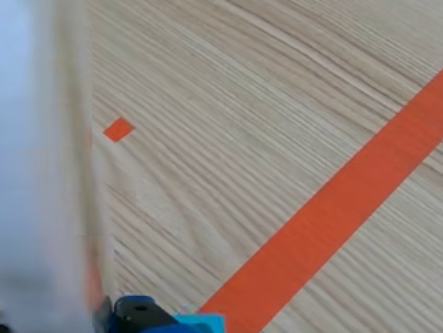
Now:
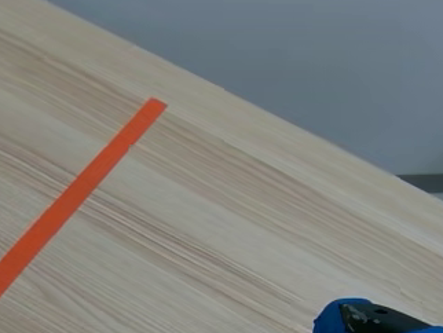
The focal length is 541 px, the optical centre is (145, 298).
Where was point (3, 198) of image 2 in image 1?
[261, 123]
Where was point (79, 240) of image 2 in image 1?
[426, 236]
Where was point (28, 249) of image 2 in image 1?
[308, 245]
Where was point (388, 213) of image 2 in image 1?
out of view
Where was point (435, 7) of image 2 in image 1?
out of view
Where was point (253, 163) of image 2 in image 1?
out of view
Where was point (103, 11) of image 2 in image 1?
out of view
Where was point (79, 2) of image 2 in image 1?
out of view
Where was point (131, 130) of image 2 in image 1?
out of view
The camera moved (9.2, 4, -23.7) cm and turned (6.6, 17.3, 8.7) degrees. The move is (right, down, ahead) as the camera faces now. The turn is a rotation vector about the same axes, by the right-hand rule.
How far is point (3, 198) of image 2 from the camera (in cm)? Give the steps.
In image 1: (261, 123)
Lens distortion: small
Without the rotation = (261, 123) rotated by (-6.6, -17.3, -8.7) degrees = (73, 189)
Parallax in x = 73 - 3 = 70 px
Pixels from centre = 73 - 145 = -72 px
Depth = (focal length · move right - pixels from centre · move ahead) / parallax = (541 · 9.2 - (-72) · (-23.7)) / 70 = (4977.2 - 1706.4) / 70 = 3270.8 / 70 = 46.7 cm
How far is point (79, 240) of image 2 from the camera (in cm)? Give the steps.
In image 1: (426, 236)
Lens distortion: small
Without the rotation = (426, 236) rotated by (-6.6, -17.3, -8.7) degrees = (234, 276)
Parallax in x = 234 - 79 = 155 px
Pixels from centre = 234 - 145 = 89 px
Depth = (focal length · move right - pixels from centre · move ahead) / parallax = (541 · 9.2 - 89 · (-23.7)) / 155 = (4977.2 - (-2109.3)) / 155 = 7086.5 / 155 = 45.7 cm
